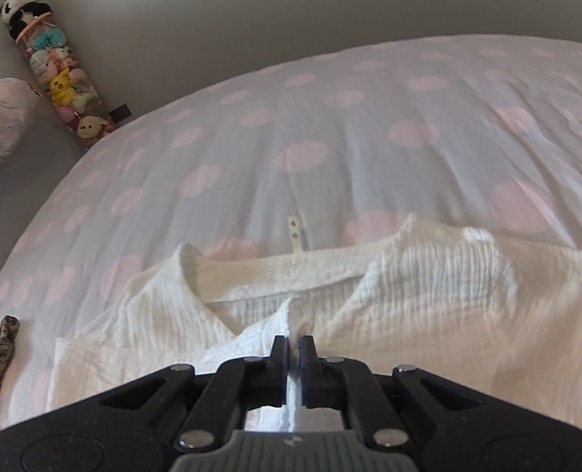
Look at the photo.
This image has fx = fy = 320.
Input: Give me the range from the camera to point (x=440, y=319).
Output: Approx. 20.9 cm.
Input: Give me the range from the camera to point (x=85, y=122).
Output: Approx. 153.7 cm.
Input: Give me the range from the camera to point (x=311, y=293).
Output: Approx. 25.2 cm.
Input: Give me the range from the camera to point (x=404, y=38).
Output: Approx. 128.3 cm.
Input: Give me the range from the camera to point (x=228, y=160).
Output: Approx. 47.1 cm.
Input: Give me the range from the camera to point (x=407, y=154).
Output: Approx. 36.1 cm.
